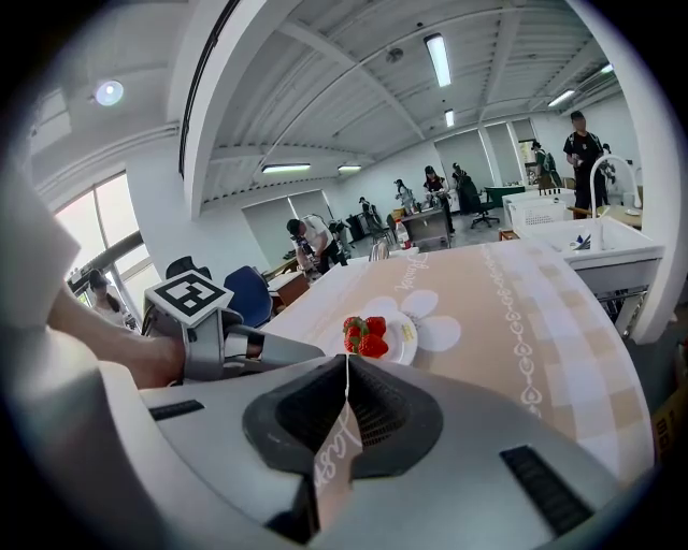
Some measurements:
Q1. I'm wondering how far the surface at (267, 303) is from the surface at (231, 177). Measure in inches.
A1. 119.0 in

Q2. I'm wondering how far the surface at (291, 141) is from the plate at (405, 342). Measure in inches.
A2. 142.6 in

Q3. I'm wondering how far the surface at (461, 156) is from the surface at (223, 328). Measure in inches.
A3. 241.2 in

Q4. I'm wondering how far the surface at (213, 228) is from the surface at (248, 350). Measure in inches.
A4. 170.6 in

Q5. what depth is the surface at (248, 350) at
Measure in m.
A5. 0.137 m

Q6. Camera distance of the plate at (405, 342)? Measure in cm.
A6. 19.4 cm

